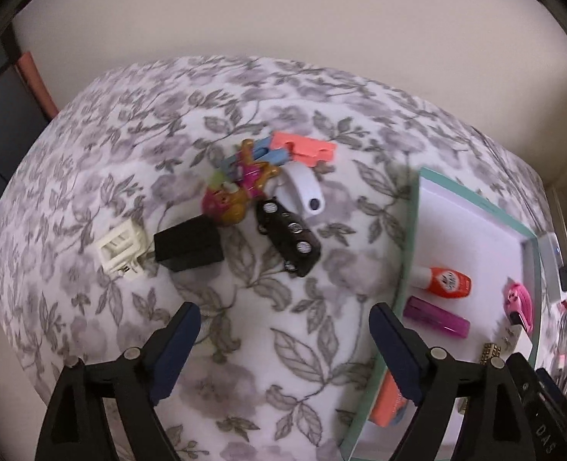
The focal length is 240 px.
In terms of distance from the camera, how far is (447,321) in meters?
0.164

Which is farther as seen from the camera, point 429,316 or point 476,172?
point 476,172

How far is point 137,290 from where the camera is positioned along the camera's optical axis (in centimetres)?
18.9

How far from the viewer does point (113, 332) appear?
6.68 inches

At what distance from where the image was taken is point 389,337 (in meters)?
0.086

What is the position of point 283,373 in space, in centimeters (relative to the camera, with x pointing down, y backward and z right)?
(11.3, -16.3, 0.0)

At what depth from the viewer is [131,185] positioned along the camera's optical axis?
242mm

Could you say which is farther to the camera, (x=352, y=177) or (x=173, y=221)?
(x=352, y=177)

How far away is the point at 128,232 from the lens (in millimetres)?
187

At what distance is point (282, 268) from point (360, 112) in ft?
0.812

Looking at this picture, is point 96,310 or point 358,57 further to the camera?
point 358,57

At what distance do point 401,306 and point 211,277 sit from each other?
0.526ft

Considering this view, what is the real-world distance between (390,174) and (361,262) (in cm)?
11.6

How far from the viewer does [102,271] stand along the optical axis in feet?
0.641

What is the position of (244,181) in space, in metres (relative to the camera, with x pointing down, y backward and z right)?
(-0.043, -0.203, -0.035)

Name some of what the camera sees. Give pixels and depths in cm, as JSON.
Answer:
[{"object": "black toy car", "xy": [287, 237], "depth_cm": 18.3}]

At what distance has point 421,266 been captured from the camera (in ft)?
0.648

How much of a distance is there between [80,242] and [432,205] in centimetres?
42.1
